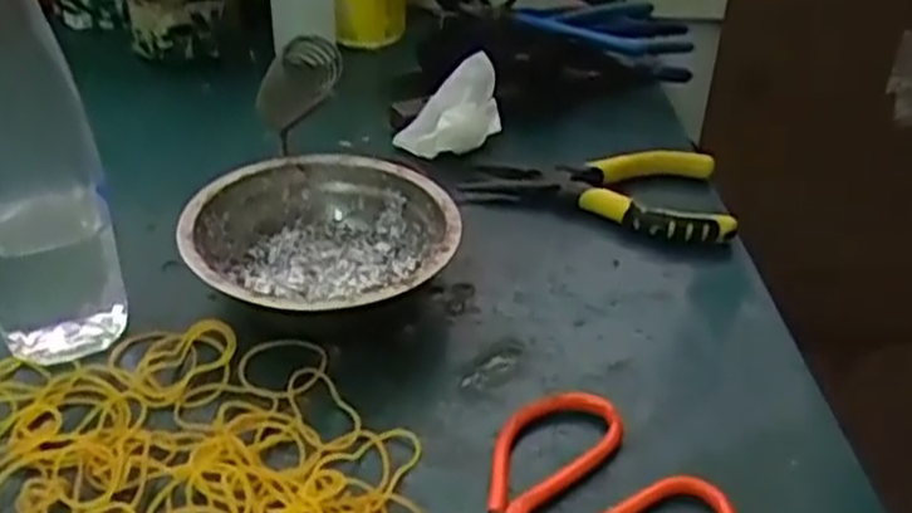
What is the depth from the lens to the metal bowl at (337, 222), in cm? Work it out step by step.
Edges: (176, 232), (462, 232)
Physical size across the view ~ 13.8 cm
Size in pixels = 462 - 176 = 286 px
Focal length ~ 890 px
Depth = focal length * physical size / size in pixels = 890 * 13.8 / 286 = 42.9 cm
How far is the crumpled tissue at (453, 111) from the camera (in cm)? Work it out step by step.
Edges: (485, 51), (397, 147)
Physical size across the view ~ 7.8 cm
Size in pixels = sqrt((485 - 397)**2 + (147 - 51)**2) = 130 px
Depth = focal length * physical size / size in pixels = 890 * 7.8 / 130 = 53.4 cm
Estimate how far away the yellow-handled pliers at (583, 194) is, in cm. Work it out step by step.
Edges: (456, 188), (737, 220)
Physical size across the view ~ 15.5 cm
Size in pixels = sqrt((737 - 456)**2 + (220 - 188)**2) = 283 px
Depth = focal length * physical size / size in pixels = 890 * 15.5 / 283 = 48.7 cm
